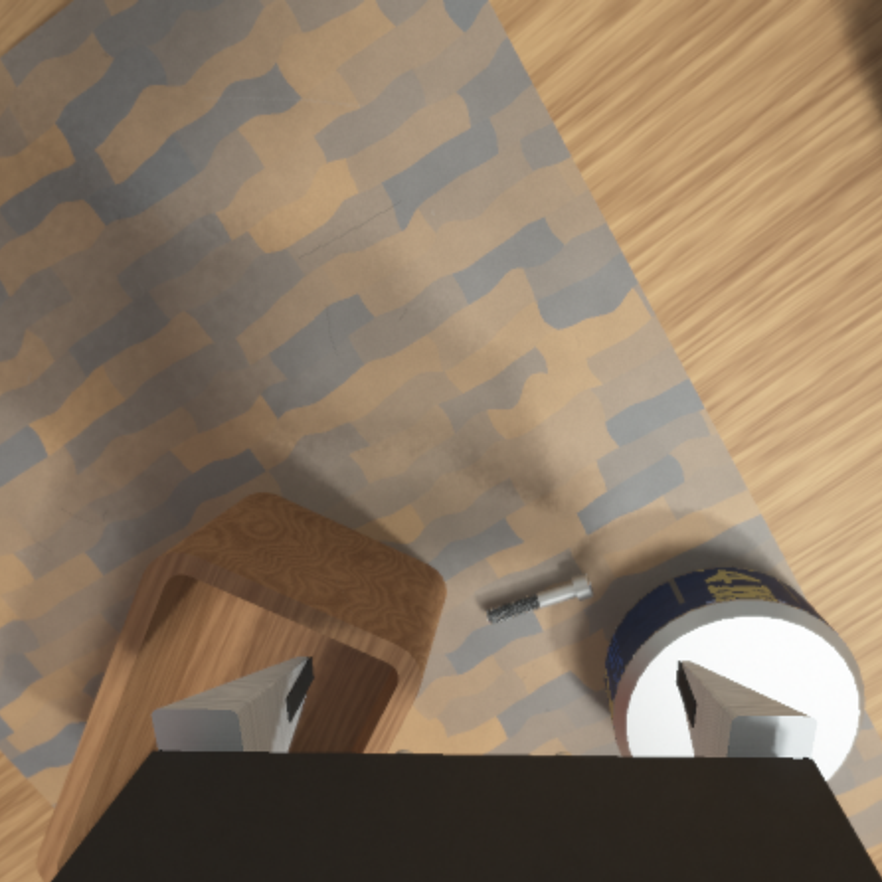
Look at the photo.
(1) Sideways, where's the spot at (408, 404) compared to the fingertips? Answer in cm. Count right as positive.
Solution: -3.2
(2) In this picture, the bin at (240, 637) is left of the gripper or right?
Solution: left
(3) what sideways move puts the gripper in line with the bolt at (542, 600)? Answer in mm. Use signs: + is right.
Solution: 15
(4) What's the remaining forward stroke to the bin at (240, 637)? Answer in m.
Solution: 0.051
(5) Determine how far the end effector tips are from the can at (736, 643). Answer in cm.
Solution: 7.9
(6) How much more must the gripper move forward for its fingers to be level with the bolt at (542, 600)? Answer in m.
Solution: 0.047
